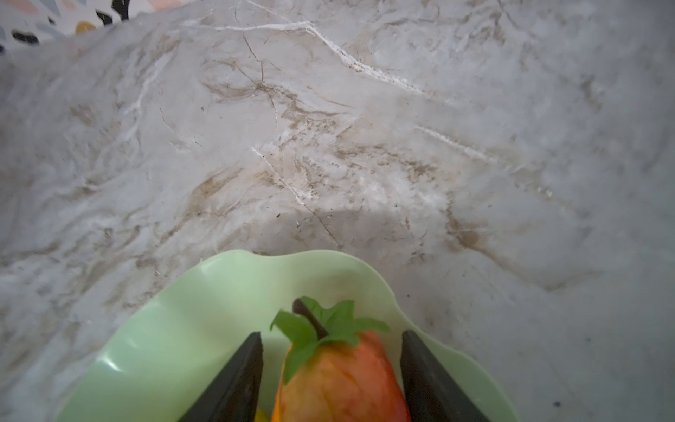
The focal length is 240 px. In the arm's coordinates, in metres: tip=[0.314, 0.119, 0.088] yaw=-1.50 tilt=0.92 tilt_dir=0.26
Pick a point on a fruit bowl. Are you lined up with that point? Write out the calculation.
Fruit bowl: at (183, 292)
Going straight down, the gripper lands at: (356, 335)
Gap right in the picture ≈ -0.087 m
Gap up in the picture ≈ 0.022 m
Picture right, in the arm's axes = (cos(yaw), sin(yaw)) = (cos(-1.50), sin(-1.50)) = (0.071, -0.997)
Picture up, in the arm's axes = (-sin(yaw), cos(yaw)) = (0.997, 0.071)
Move = gap right × picture right + gap up × picture up = -0.087 × (0.071, -0.997) + 0.022 × (0.997, 0.071) = (0.016, 0.088) m
Goal = tip + move = (0.314, 0.119) + (0.016, 0.088) = (0.330, 0.207) m
Distance to move = √(0.016² + 0.088²) = 0.089 m
Lined up (within 0.02 m)? 0.089 ≥ 0.02, so no
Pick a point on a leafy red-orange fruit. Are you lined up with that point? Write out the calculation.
Leafy red-orange fruit: at (339, 383)
Going straight down, the gripper lands at: (356, 335)
Gap right in the picture ≈ 0.007 m (measured parallel to the ground, though from here the point appears left of the landing spot)
Gap up in the picture ≈ -0.010 m
Picture right, in the arm's axes = (cos(yaw), sin(yaw)) = (cos(-1.50), sin(-1.50)) = (0.071, -0.997)
Picture up, in the arm's axes = (-sin(yaw), cos(yaw)) = (0.997, 0.071)
Move = gap right × picture right + gap up × picture up = 0.007 × (0.071, -0.997) + (-0.010) × (0.997, 0.071) = (-0.009, -0.008) m
Goal = tip + move = (0.314, 0.119) + (-0.009, -0.008) = (0.305, 0.111) m
Distance to move = √((-0.009)² + (-0.008)²) = 0.012 m
Lined up (within 0.02 m)? 0.012 < 0.02, so yes
